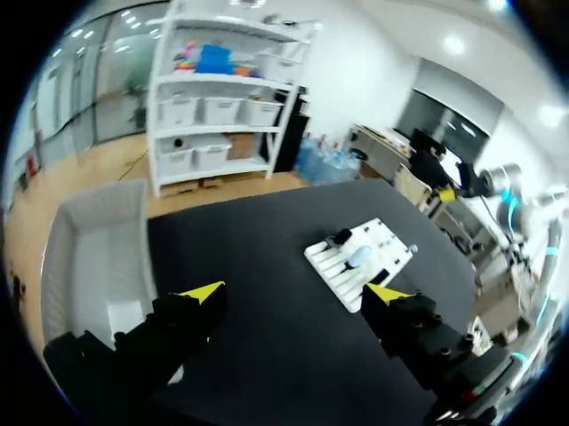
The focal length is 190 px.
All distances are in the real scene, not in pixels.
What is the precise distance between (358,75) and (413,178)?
63.58 inches

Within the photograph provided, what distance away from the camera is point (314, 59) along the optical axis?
1.53m

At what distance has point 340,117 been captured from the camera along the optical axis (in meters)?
2.29

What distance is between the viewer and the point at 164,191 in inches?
52.36

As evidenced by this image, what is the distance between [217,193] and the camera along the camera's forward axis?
1562mm

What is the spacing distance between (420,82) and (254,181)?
121.26 inches

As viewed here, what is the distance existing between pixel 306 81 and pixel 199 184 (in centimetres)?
160.0

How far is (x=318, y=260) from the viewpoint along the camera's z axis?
1.150 ft

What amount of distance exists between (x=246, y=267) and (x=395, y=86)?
346.6 cm

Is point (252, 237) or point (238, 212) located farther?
point (238, 212)

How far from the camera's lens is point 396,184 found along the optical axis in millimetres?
1738

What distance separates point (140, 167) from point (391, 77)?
3.70 metres

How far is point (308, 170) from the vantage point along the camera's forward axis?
6.767 feet

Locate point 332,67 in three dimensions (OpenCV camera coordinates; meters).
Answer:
(0.463, -1.782, 1.676)

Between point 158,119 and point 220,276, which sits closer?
point 220,276

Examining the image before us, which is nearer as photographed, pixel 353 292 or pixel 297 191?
pixel 353 292

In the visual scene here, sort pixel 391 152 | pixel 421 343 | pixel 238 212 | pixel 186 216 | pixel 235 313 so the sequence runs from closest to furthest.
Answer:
pixel 421 343
pixel 235 313
pixel 186 216
pixel 238 212
pixel 391 152

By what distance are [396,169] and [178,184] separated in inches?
112.95

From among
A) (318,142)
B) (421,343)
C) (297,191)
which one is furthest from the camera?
(318,142)

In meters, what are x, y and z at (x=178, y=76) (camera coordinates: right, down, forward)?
(-0.770, -0.940, 0.805)

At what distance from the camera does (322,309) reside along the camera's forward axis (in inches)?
11.10

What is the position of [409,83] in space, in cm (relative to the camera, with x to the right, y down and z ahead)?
(194.3, -223.0, 207.6)

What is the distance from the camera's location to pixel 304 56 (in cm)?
111.8
